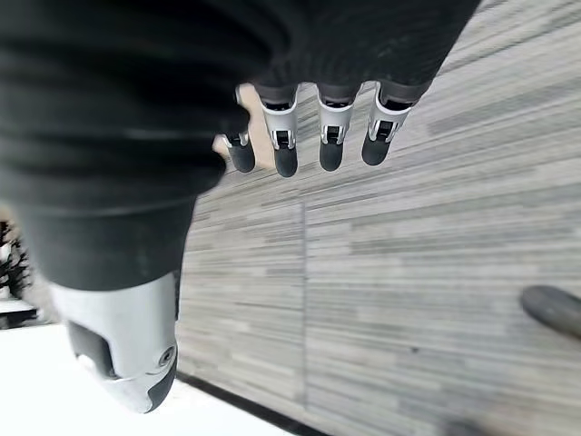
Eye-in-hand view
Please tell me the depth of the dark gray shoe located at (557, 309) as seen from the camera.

45.0 cm.

